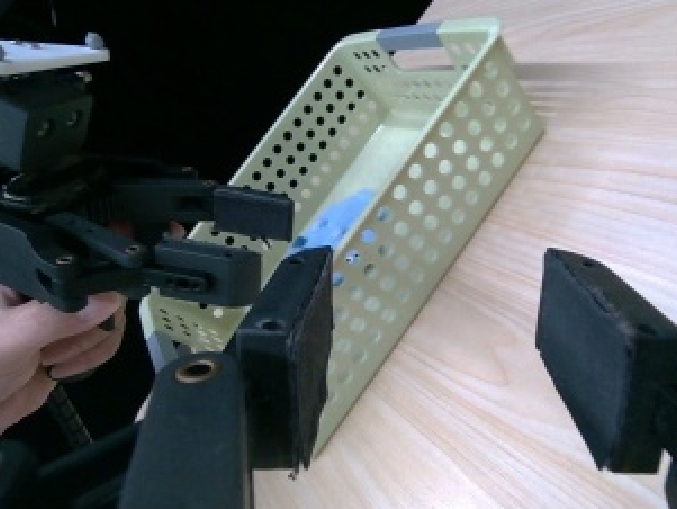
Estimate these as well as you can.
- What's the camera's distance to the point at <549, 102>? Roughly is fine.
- 33 cm
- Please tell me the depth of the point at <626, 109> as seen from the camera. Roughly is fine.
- 28 cm
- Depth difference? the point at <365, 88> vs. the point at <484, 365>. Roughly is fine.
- 20 cm
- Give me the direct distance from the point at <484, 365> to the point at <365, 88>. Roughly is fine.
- 30 cm
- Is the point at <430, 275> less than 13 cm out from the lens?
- No
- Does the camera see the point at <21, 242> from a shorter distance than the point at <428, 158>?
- Yes
